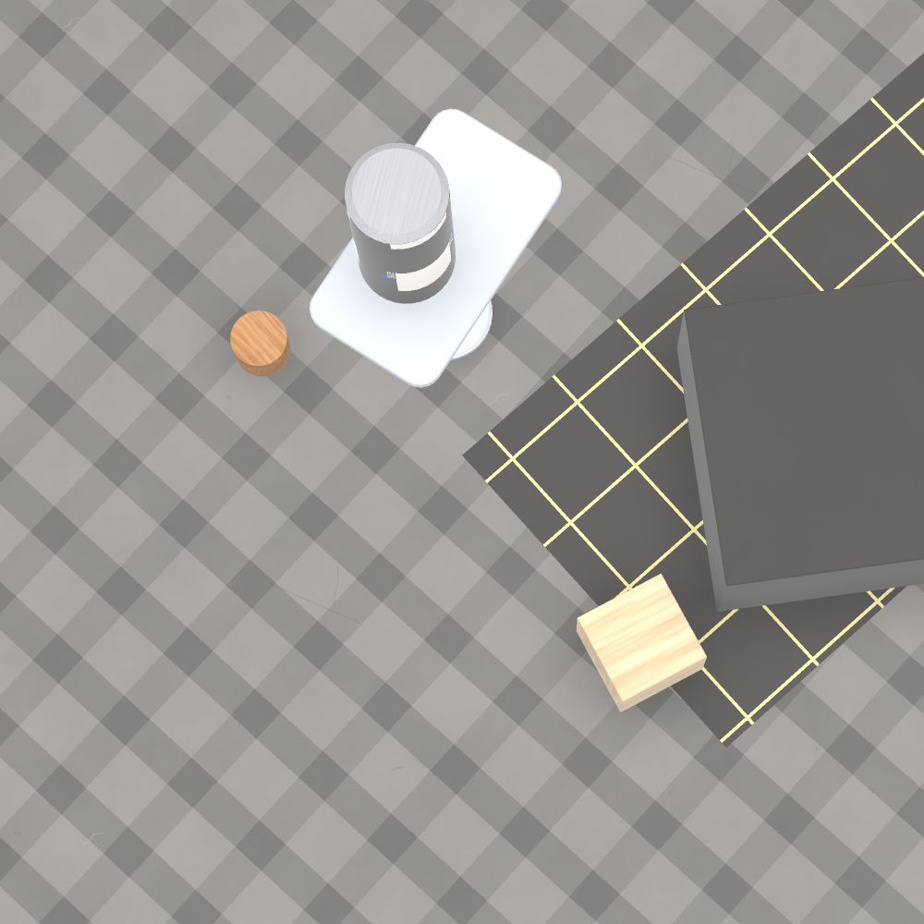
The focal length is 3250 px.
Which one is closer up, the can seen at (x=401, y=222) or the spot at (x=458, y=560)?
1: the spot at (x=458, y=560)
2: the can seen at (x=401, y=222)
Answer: 2
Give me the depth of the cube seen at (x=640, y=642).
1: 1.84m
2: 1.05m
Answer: 1
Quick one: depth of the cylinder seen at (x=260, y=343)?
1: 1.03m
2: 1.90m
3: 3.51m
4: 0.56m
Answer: 2
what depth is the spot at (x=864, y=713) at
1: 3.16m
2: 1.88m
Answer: 2
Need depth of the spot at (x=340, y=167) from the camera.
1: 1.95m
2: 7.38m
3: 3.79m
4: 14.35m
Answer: 1
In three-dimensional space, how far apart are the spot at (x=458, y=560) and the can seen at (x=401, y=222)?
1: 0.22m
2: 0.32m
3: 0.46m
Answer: 2
